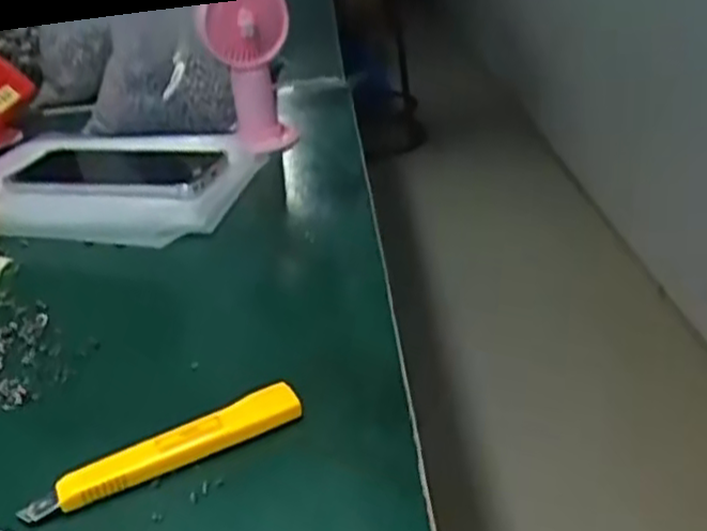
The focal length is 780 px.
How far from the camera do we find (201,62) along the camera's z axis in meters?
0.726

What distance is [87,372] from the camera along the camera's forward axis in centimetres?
43.5

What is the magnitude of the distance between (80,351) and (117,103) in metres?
0.364

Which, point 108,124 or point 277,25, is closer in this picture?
point 277,25

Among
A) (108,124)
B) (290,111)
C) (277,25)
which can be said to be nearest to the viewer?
(277,25)

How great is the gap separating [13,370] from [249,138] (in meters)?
0.355

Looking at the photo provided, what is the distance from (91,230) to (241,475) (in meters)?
0.289

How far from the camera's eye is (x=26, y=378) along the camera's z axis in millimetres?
430

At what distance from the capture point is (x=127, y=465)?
346mm

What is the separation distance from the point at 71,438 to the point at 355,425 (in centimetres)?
14.7

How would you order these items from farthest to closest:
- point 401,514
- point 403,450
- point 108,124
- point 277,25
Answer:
1. point 108,124
2. point 277,25
3. point 403,450
4. point 401,514

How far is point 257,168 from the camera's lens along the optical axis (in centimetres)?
64.8

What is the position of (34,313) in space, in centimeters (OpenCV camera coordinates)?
(-20.1, 3.0, 48.7)

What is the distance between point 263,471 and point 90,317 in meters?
0.181

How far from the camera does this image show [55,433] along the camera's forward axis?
397 millimetres

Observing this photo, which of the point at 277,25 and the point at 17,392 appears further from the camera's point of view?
the point at 277,25

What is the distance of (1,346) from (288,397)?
0.642 feet

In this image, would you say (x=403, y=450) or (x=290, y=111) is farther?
(x=290, y=111)

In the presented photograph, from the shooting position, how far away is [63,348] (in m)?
0.448

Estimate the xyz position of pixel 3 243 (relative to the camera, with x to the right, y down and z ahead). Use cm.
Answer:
(-26.3, -1.7, 58.3)

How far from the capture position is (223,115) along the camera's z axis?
0.745 metres

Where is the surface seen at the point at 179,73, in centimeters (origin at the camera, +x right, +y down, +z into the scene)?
(-16.3, -18.0, 72.7)

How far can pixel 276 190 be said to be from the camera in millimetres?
671
